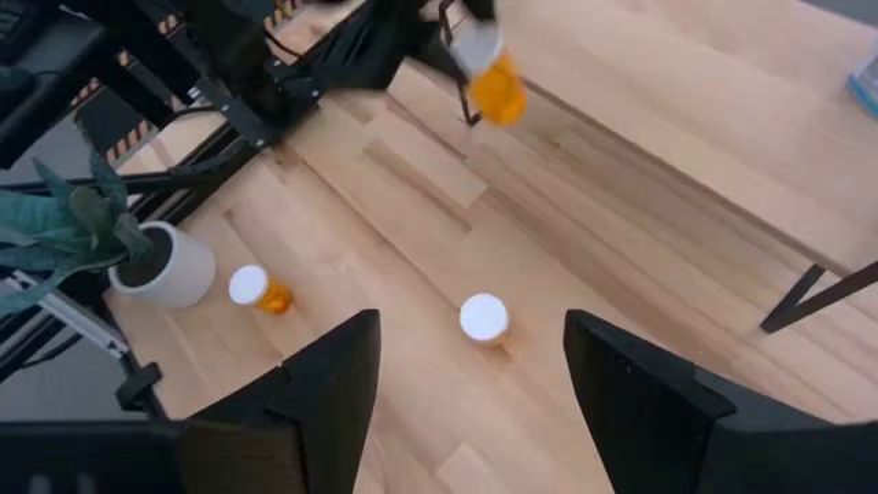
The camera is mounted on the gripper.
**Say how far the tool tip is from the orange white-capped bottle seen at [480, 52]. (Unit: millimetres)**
Looks like 257 millimetres.

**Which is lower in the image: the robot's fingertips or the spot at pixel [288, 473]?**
The spot at pixel [288, 473] is lower in the image.

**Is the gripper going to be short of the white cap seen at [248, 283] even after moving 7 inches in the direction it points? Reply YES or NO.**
YES

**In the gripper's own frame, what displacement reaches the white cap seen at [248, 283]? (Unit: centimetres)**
You'd move 21.5 centimetres to the left, 15.1 centimetres down and 34.9 centimetres forward.

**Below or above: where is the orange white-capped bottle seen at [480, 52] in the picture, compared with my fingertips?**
In the picture, the orange white-capped bottle seen at [480, 52] is above the fingertips.

